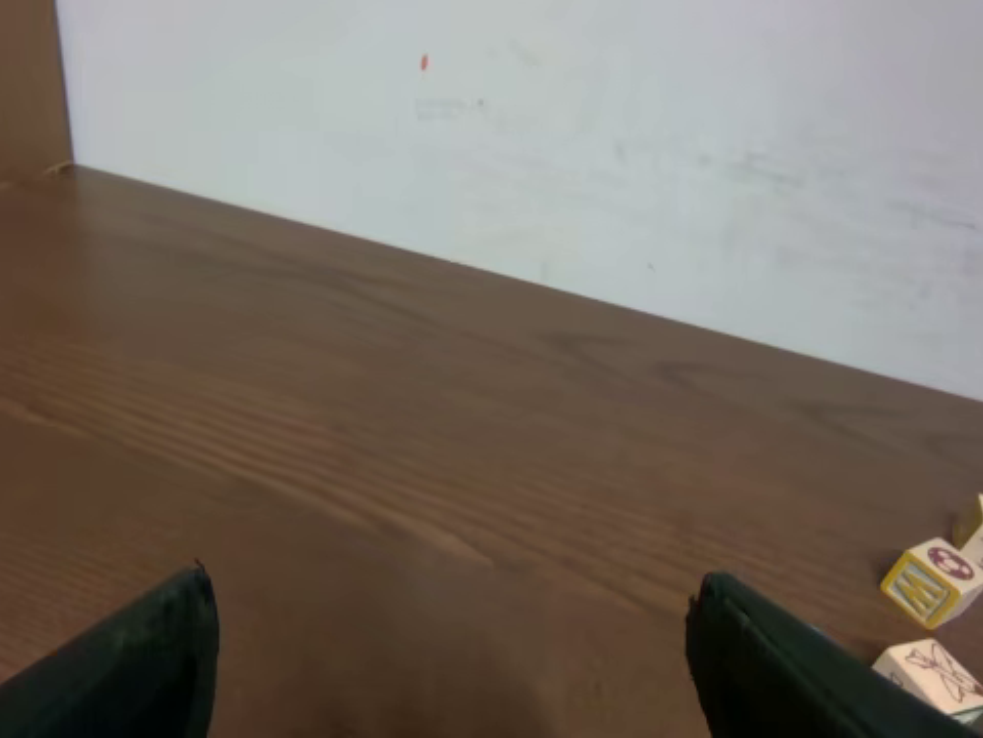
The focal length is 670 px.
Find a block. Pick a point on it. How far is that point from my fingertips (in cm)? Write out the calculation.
Where the fingertips would meet: pixel (448, 605), depth ~ 9.5 cm
Block: pixel (934, 583), depth ~ 32.8 cm
Forward = object depth - fingertip depth = 32.8 - 9.5 = 23.3 cm
Right of the fingertips ~ 24.0 cm
Down from the fingertips ~ 7.2 cm
Total distance = sqrt(forward**2 + right**2 + down**2) = sqrt(23.3**2 + 24.0**2 + 7.2**2) = 34.2 cm
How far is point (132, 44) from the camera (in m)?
0.61
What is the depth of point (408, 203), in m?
0.61
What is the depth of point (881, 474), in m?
0.45
